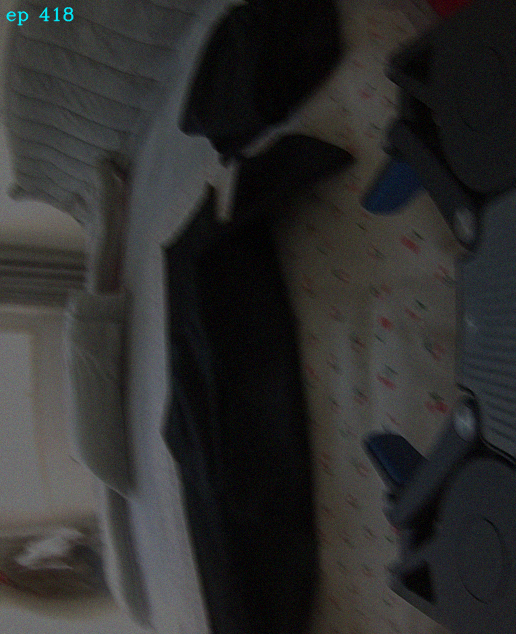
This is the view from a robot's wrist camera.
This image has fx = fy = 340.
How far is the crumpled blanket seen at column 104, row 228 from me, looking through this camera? 117.6cm
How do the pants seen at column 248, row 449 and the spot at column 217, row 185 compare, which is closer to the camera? The pants seen at column 248, row 449
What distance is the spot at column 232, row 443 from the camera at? 31.4cm
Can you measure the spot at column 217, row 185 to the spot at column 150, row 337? 39.1cm
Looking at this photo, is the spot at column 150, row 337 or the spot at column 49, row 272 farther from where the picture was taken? The spot at column 49, row 272
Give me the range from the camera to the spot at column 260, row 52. 29.0cm
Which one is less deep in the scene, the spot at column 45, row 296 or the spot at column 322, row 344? The spot at column 322, row 344
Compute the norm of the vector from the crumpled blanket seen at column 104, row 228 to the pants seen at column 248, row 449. 114.8cm
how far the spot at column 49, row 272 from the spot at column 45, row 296 19.0cm
